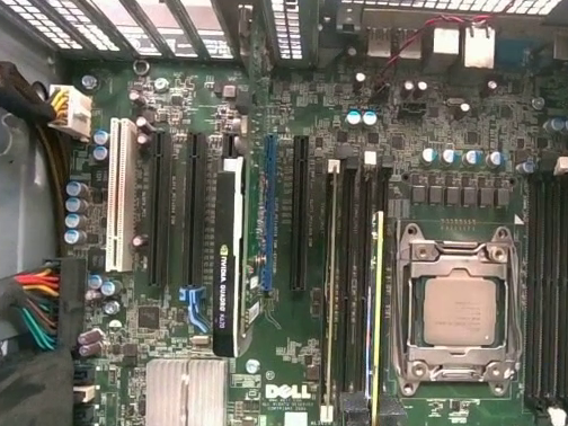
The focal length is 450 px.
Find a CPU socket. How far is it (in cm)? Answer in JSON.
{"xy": [458, 333], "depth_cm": 26.4}
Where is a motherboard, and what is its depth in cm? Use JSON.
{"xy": [300, 239], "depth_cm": 26.4}
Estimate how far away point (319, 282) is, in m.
0.267
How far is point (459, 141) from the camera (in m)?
0.273
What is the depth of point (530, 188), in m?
0.273
